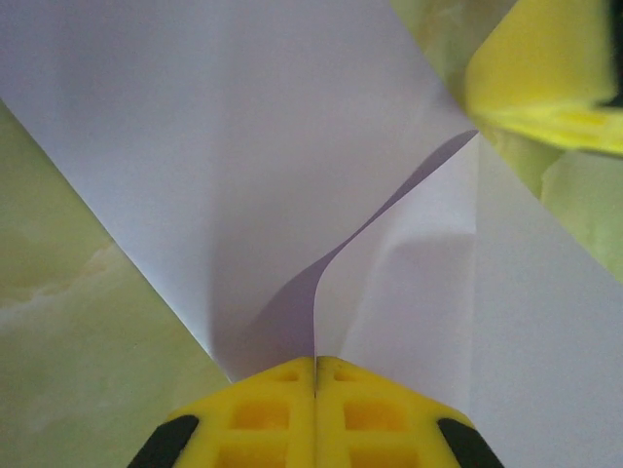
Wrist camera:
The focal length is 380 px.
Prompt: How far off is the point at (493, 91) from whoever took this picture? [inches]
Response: 3.8 in

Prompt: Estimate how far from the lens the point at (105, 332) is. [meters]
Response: 0.084 m

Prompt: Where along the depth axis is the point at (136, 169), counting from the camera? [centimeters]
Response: 8.8 cm

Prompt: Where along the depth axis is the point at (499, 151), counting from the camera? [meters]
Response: 0.119 m

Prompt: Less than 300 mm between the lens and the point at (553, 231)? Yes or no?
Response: yes

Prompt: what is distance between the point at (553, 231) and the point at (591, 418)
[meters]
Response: 0.061 m

